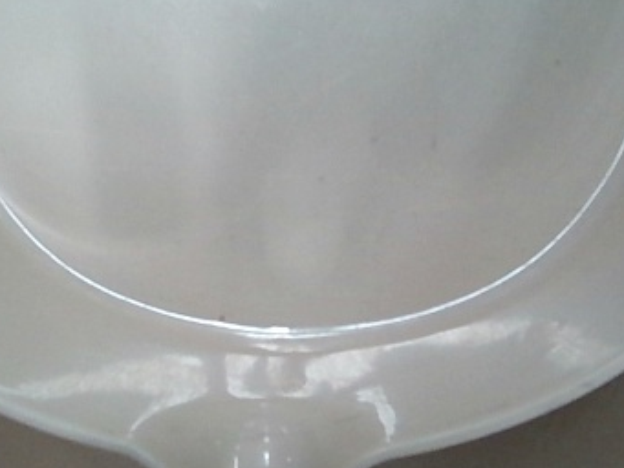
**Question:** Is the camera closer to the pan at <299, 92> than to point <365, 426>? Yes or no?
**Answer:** No

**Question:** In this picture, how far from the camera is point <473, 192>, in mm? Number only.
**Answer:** 189

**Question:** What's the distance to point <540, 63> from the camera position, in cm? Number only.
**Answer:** 18.7

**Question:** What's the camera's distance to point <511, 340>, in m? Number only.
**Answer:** 0.166

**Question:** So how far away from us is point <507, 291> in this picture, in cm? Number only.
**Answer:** 18.2

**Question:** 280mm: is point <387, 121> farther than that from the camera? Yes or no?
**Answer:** No

